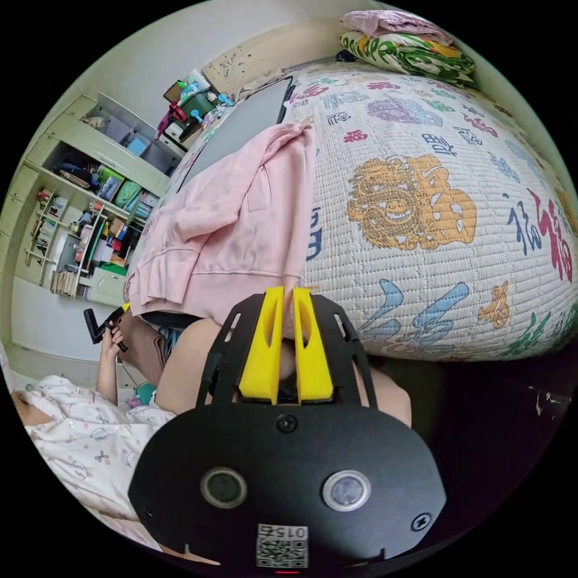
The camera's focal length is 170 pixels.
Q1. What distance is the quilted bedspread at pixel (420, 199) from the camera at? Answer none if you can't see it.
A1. 25.5 cm.

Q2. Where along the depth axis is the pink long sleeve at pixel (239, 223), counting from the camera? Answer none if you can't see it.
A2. It's about 41.6 cm away.

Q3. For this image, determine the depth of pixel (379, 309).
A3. Pixel (379, 309) sits about 28.3 cm away.

